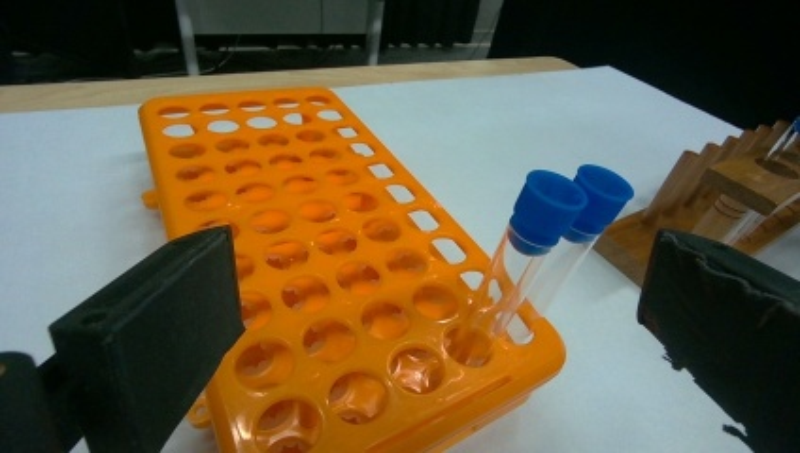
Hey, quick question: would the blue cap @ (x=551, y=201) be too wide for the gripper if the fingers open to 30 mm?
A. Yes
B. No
B
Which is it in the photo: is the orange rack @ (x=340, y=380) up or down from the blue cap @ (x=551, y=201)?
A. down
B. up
A
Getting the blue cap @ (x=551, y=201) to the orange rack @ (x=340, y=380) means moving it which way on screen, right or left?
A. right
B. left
B
